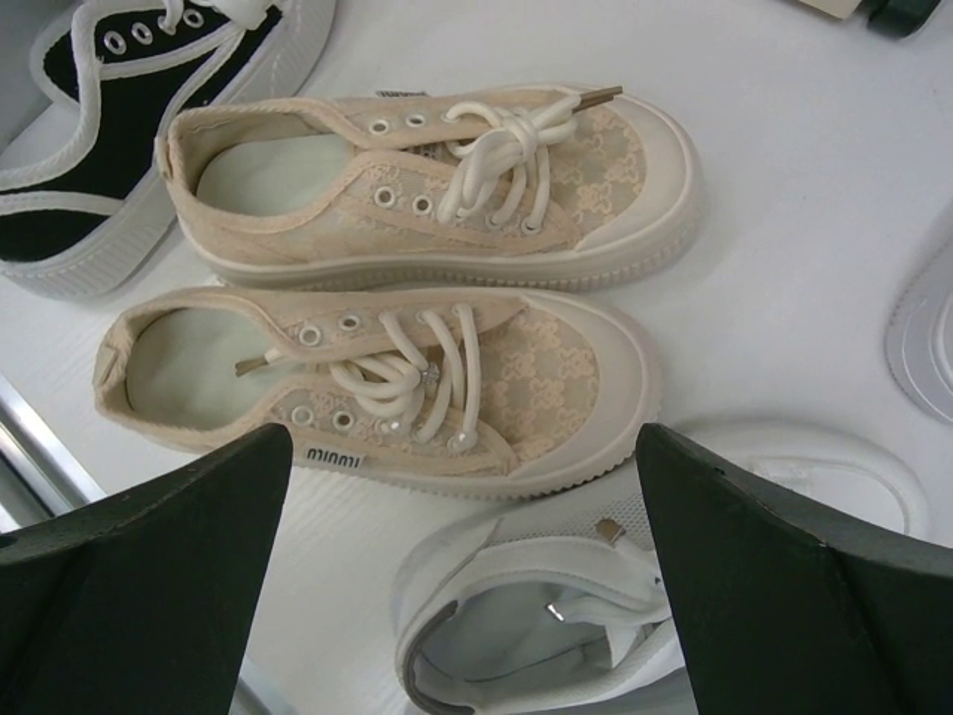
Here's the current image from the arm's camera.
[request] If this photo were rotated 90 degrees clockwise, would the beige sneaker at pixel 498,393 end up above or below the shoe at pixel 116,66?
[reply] below
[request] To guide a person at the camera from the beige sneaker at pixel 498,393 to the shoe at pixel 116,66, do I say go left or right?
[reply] left
